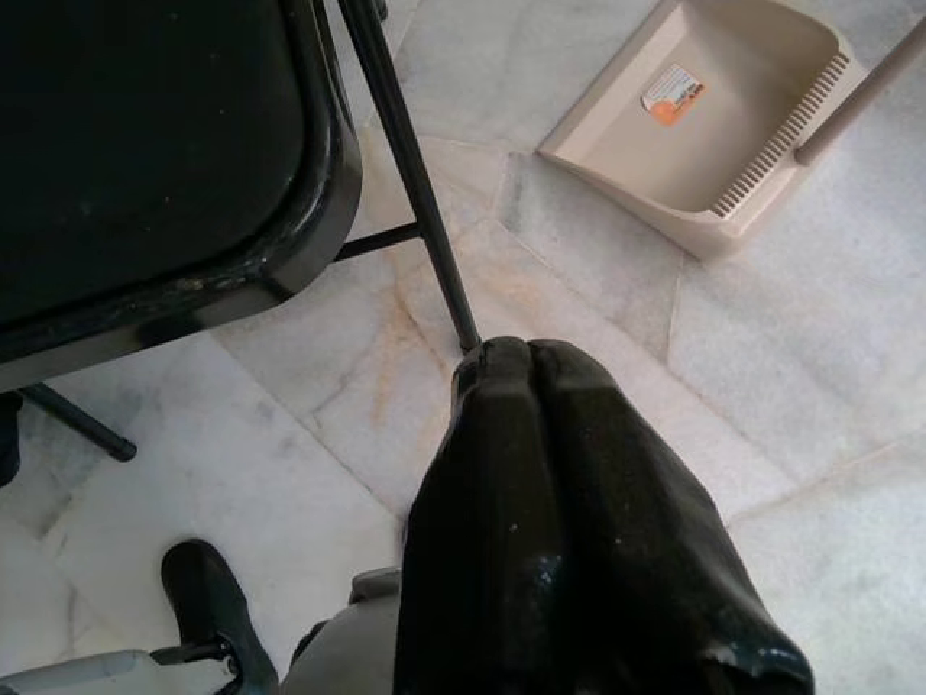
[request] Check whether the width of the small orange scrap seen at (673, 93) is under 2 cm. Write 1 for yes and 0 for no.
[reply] 0
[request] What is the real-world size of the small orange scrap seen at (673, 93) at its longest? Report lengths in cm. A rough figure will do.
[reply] 6 cm
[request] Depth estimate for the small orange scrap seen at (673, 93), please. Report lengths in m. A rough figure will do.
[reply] 0.64 m
